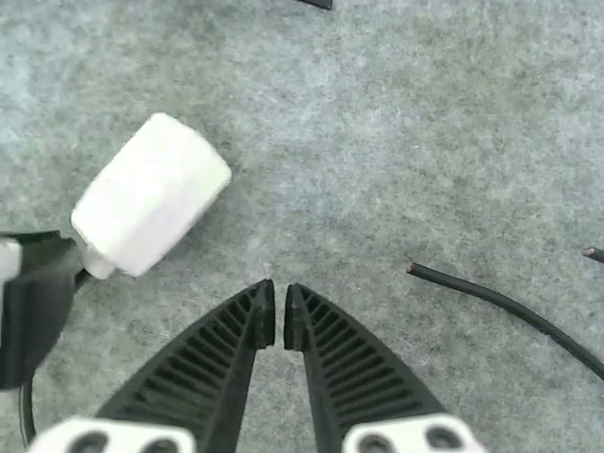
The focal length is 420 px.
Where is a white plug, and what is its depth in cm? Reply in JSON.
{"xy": [166, 175], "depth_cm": 13.4}
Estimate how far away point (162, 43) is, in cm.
16.8
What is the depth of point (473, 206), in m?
0.171
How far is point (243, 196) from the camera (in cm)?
16.4
